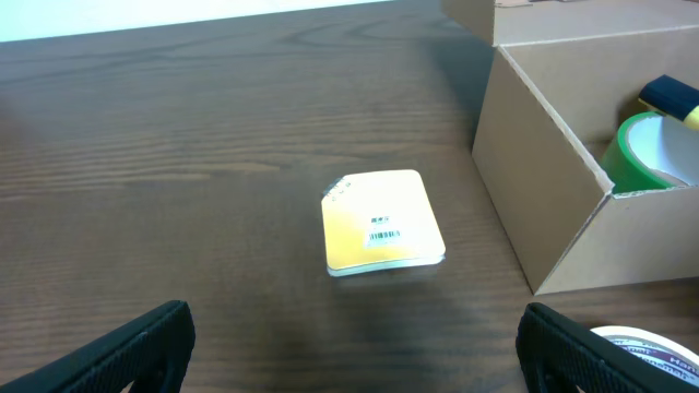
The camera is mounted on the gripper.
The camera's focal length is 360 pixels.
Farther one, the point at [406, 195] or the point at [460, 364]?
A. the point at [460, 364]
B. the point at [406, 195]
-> B
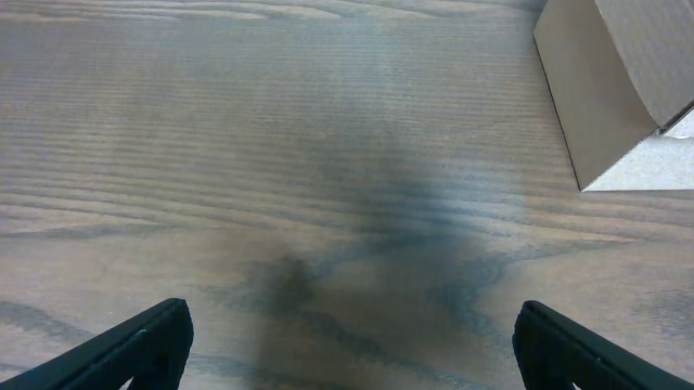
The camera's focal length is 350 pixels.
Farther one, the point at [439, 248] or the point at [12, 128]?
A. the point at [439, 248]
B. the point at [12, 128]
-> B
